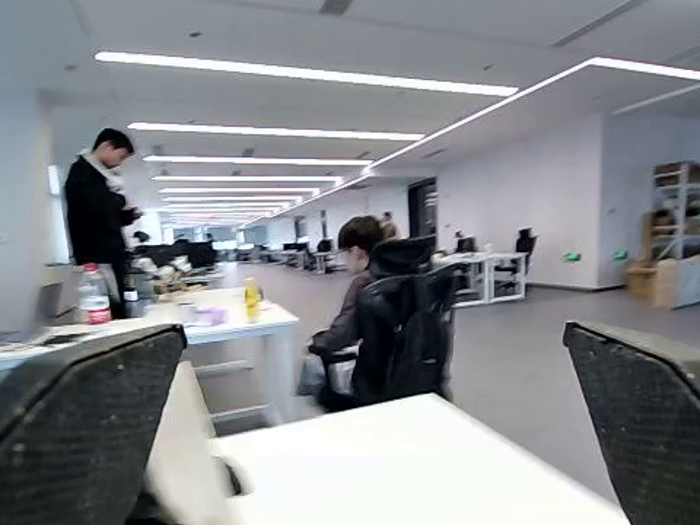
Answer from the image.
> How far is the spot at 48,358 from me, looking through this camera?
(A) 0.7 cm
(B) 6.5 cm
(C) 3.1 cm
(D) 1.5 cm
B
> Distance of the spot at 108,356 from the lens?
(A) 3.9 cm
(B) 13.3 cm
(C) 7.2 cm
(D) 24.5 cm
C
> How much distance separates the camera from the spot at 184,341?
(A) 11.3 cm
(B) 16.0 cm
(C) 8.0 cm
A
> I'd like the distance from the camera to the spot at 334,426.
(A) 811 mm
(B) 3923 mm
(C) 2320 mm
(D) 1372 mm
A
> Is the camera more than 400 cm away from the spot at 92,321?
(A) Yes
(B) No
B
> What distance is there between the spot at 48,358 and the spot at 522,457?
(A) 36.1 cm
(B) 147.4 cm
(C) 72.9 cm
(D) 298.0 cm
C
